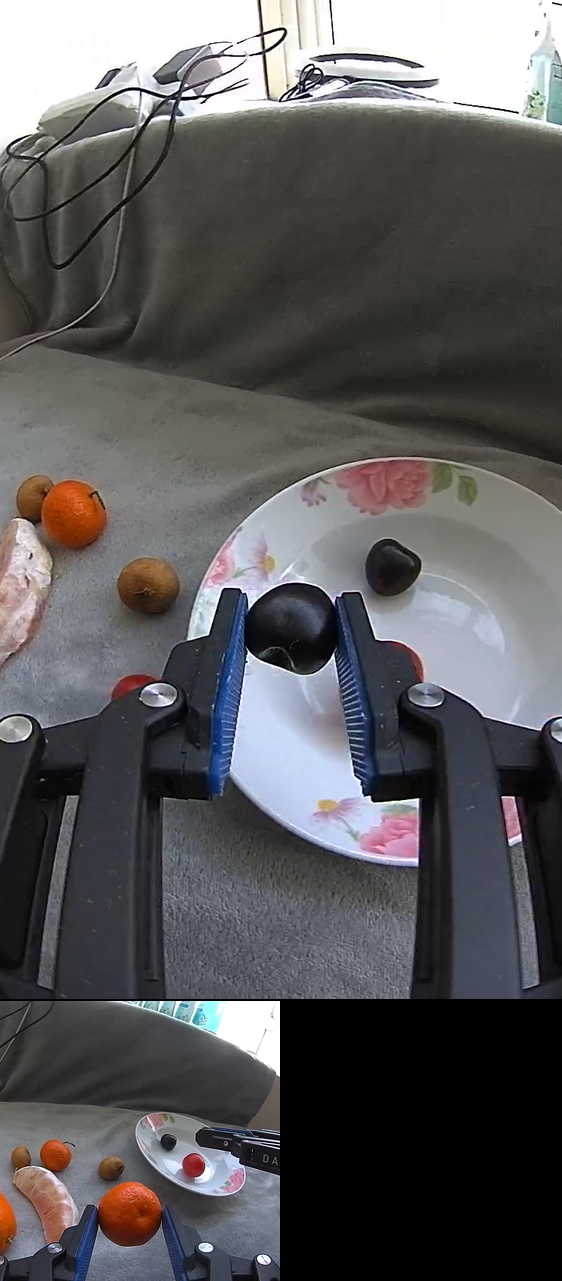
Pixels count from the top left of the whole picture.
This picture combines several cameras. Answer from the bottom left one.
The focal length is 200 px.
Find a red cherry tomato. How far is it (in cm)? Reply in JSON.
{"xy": [193, 1164], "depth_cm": 25.1}
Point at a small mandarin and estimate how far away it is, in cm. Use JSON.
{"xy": [56, 1155], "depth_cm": 20.5}
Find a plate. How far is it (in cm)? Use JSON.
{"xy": [150, 1125], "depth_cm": 30.5}
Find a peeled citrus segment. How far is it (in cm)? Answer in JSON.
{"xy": [47, 1199], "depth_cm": 17.4}
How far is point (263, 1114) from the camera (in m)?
0.512
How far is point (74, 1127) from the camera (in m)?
0.287
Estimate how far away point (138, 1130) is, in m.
0.268
